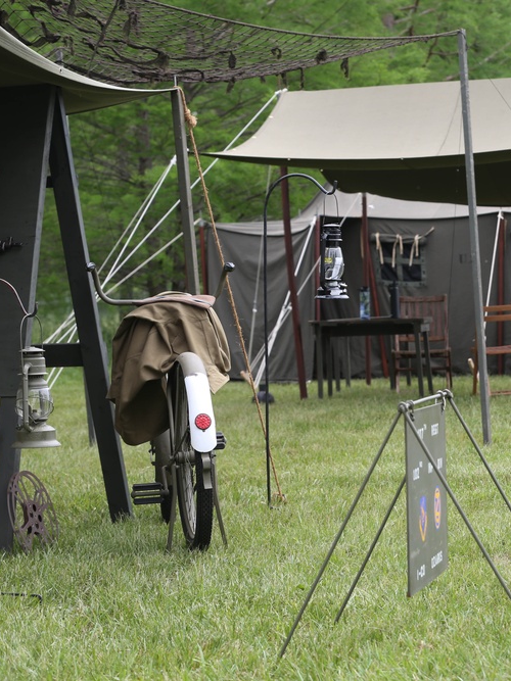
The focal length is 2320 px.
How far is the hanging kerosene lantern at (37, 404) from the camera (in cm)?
816.4
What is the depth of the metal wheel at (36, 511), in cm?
887.5
